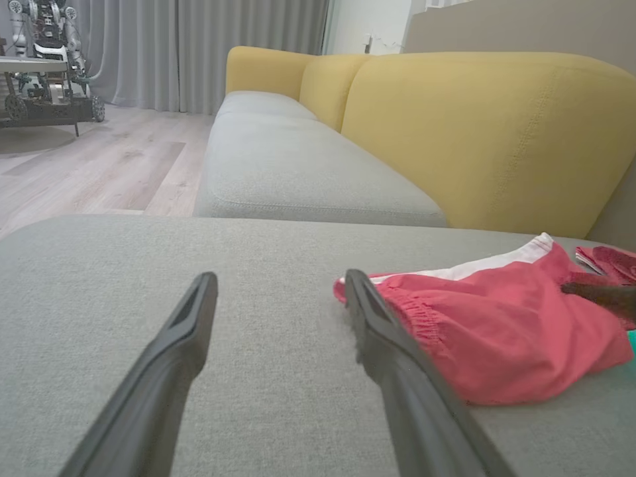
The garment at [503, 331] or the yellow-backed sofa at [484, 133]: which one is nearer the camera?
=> The garment.
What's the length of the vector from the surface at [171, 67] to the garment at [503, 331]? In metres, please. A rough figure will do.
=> ~3.99 metres.
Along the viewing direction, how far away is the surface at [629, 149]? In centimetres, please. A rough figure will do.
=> ~72 centimetres.
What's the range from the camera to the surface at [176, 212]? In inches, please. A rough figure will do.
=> ~51 inches.
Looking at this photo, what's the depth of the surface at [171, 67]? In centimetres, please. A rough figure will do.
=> ~333 centimetres.
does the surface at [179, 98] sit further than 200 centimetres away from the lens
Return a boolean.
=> True
